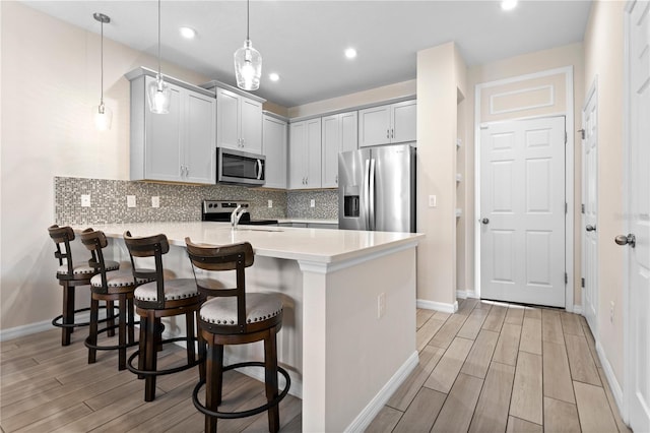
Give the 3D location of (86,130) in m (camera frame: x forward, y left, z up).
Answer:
(3.12, 2.28, 0.82)

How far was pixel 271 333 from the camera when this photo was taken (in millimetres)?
1473

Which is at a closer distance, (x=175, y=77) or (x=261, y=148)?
(x=175, y=77)

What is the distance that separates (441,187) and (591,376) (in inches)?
76.9

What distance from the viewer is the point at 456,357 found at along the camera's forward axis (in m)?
2.33

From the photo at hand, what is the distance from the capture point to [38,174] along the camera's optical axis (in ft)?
9.20

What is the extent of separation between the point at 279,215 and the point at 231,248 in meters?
4.17

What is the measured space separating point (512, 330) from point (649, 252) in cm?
181

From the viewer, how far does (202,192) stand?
4.19 m

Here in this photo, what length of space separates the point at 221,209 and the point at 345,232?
260 cm

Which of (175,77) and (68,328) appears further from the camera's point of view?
(175,77)

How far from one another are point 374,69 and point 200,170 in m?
2.43

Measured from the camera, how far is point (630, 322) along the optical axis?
1555 millimetres

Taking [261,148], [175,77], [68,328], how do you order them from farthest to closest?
[261,148], [175,77], [68,328]

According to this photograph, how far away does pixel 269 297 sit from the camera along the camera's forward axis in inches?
64.4

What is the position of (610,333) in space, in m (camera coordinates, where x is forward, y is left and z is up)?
(1.96, -1.72, -0.70)

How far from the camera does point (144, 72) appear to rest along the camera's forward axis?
3262mm

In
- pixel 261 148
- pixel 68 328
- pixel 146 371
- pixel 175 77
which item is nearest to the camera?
pixel 146 371

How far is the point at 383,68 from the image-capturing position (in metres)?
3.99

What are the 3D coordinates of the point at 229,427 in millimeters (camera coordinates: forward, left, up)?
(1581, 466, -1023)

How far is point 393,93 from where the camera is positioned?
450cm

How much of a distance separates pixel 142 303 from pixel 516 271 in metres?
3.66

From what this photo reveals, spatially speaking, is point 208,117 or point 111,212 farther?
point 208,117
